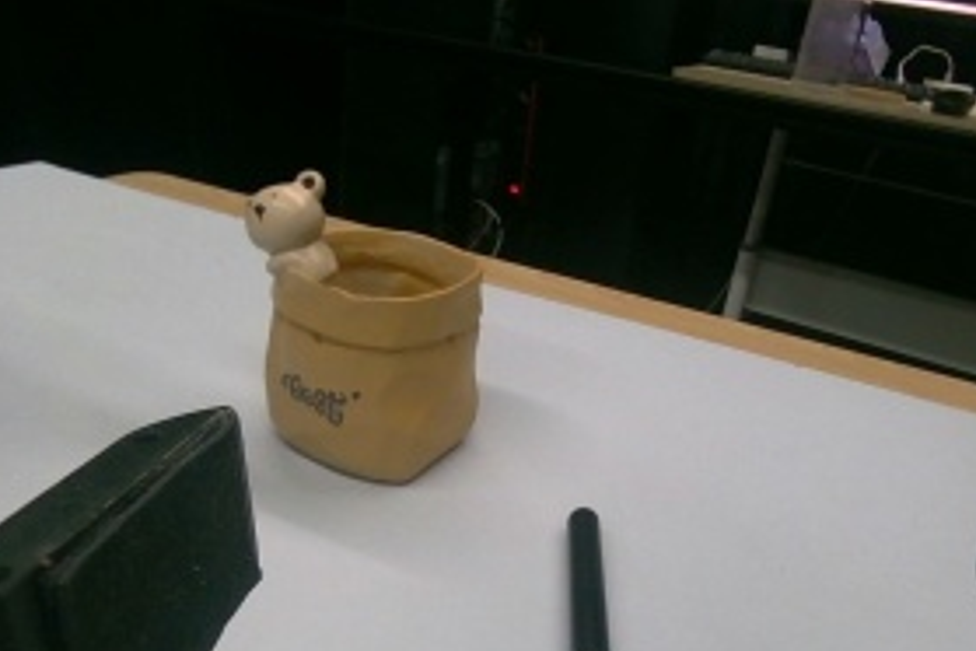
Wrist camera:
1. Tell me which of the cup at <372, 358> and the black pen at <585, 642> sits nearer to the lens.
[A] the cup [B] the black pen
[B]
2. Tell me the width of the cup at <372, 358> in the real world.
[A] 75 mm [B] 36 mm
[A]
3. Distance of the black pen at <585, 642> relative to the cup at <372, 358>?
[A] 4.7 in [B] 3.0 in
[A]
